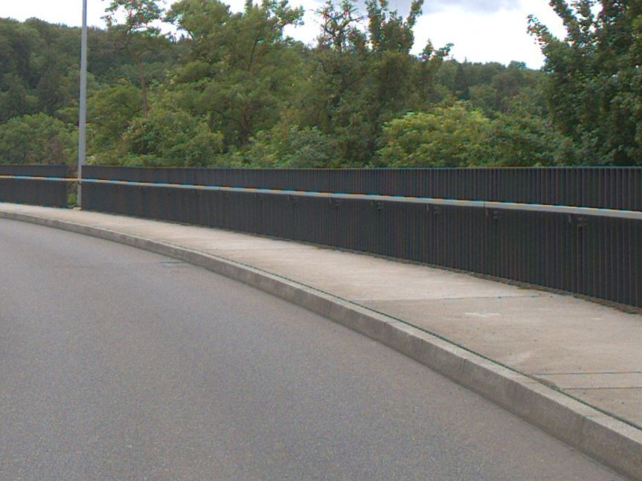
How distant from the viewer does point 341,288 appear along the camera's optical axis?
13.6 metres

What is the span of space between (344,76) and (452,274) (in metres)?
14.7

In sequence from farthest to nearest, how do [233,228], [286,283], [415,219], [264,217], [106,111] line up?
1. [106,111]
2. [233,228]
3. [264,217]
4. [415,219]
5. [286,283]

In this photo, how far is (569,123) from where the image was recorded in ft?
61.2

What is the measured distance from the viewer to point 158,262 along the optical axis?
1922cm

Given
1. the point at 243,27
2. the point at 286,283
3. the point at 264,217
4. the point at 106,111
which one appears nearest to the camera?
the point at 286,283

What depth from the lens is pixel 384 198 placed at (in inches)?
720

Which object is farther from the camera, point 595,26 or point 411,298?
point 595,26

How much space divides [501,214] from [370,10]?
13271mm

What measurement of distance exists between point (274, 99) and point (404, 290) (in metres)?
25.5

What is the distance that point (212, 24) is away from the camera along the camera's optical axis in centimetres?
4009

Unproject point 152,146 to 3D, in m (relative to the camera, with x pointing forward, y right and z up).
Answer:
(43.26, -6.13, 3.23)

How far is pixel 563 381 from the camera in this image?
25.8ft

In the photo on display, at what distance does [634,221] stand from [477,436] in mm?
5540

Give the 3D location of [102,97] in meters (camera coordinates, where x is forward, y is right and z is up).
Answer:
(48.71, -8.98, 5.60)

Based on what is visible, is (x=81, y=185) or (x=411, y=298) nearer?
(x=411, y=298)

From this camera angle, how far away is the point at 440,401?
8.13 meters

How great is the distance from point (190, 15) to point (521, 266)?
91.1 ft

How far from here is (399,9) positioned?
89.1 feet

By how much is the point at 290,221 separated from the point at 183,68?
24478 mm

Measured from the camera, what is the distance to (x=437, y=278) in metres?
14.9

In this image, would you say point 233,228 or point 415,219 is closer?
point 415,219

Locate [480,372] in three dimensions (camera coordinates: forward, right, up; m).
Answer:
(8.53, 1.10, -0.86)
